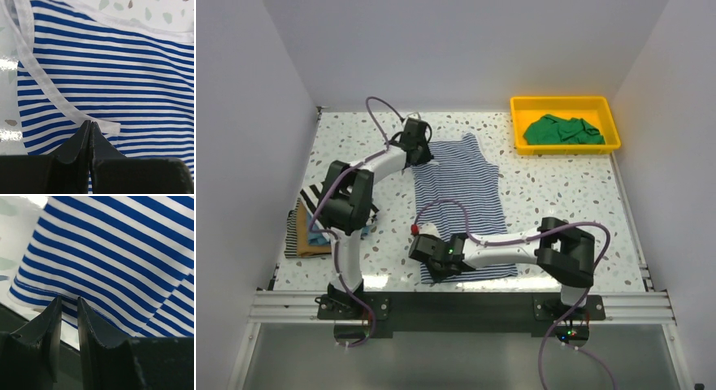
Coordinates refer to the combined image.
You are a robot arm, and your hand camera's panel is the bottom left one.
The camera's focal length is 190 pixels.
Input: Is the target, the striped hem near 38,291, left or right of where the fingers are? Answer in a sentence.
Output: That's left.
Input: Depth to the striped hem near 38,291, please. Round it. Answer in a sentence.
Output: I'd estimate 6 inches.
